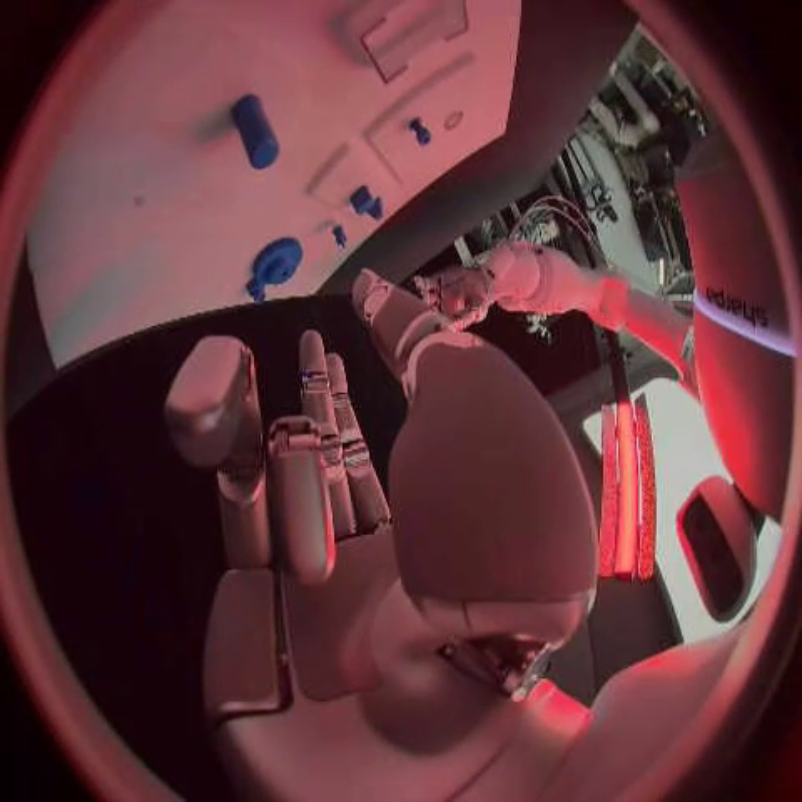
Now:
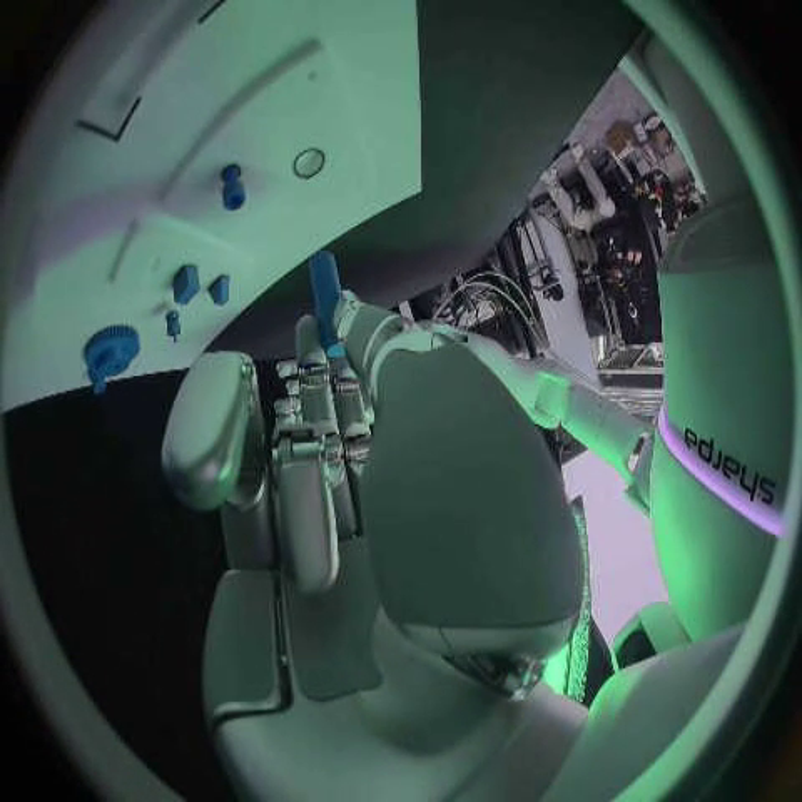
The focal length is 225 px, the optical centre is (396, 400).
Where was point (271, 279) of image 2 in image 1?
[399, 205]
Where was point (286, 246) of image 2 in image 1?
[419, 176]
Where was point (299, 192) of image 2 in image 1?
[443, 138]
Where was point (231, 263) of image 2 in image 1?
[388, 187]
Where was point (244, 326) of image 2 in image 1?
[364, 251]
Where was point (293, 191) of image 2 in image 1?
[440, 137]
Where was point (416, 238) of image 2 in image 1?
[495, 168]
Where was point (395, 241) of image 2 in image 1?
[481, 172]
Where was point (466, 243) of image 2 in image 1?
[529, 169]
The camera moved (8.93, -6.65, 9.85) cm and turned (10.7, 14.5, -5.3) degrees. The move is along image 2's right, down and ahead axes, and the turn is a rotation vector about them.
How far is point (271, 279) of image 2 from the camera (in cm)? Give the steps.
Match in image 1: (399, 205)
Lens distortion: too large to triangulate
Depth by eye ≈ 22.0 cm
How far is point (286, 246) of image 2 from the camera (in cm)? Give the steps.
Match in image 1: (419, 176)
Lens distortion: too large to triangulate
Depth by eye ≈ 18.2 cm
